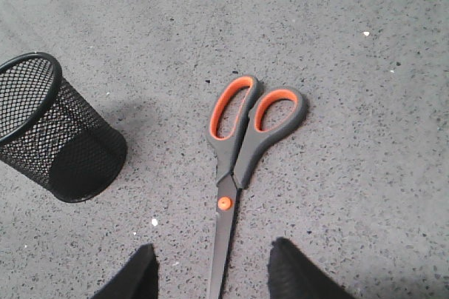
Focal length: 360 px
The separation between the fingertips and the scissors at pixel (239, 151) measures 17.2 centimetres.
